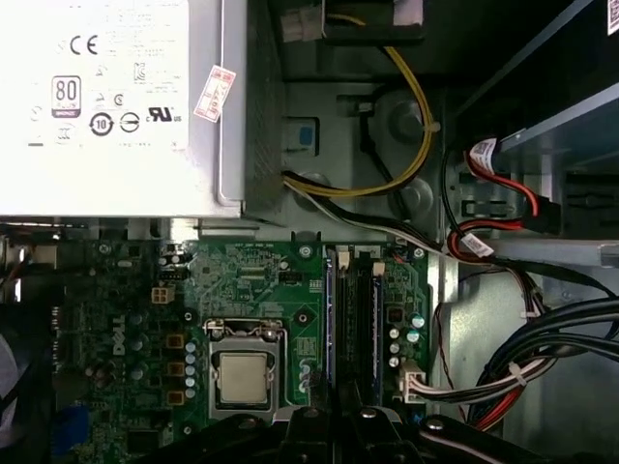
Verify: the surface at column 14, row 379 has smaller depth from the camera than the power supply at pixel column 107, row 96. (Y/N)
N

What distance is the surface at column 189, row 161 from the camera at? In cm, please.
About 10.7 cm

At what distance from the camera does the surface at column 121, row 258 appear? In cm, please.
About 25.1 cm

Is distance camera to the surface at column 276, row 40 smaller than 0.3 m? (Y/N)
Y

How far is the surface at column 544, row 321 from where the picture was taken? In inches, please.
About 7.5 in

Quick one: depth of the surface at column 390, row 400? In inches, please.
About 9.4 in

